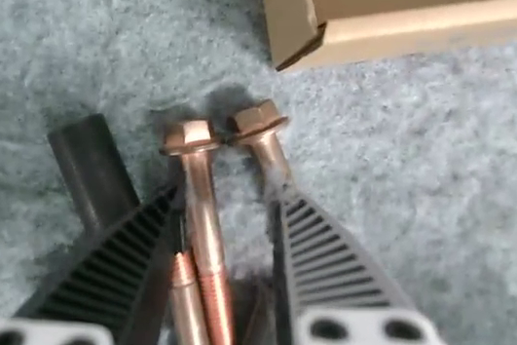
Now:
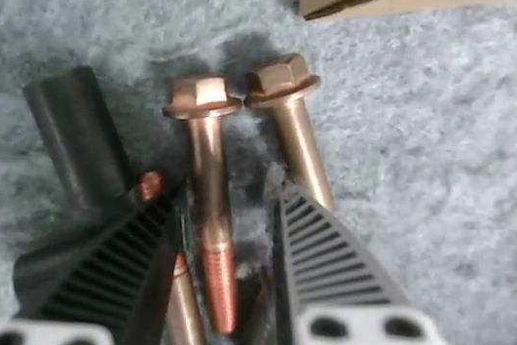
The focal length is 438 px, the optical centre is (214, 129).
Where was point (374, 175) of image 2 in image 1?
[348, 200]
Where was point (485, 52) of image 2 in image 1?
[430, 90]
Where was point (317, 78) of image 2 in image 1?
[286, 118]
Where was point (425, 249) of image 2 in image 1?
[401, 265]
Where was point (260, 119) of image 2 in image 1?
[245, 155]
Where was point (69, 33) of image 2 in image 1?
[82, 90]
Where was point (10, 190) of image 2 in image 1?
[29, 228]
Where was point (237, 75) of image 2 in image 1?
[222, 119]
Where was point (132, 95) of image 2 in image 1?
[135, 140]
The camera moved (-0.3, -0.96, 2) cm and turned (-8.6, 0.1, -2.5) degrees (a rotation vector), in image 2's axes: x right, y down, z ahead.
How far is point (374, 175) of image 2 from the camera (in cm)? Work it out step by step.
Same point in image 1: (348, 200)
Lens distortion: small
With the camera's turn undone = (348, 200) rotated by (8.6, -0.1, 2.5) degrees = (344, 139)
Shift in y = 139 - 175 = -36 px
Pixels from centre = 139 - 129 = 10 px
Depth = (focal length × move down - pixels from centre × move ahead) / shift = (438 × (-0.96) - 10 × 2) / (-36) = (-420.48 - 20) / (-36) = -440.48 / (-36) = 12.2 cm
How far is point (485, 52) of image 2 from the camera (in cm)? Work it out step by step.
Same point in image 1: (430, 90)
Lens distortion: small
With the camera's turn undone = (430, 90) rotated by (8.6, -0.1, 2.5) degrees = (437, 32)
Shift in x = 437 - 485 = -48 px
Pixels from centre = 437 - 214 = 223 px
Depth = (focal length × move right - pixels from centre × move ahead) / shift = (438 × (-0.3) - 223 × 2) / (-48) = (-131.4 - 446) / (-48) = -577.4 / (-48) = 12.0 cm
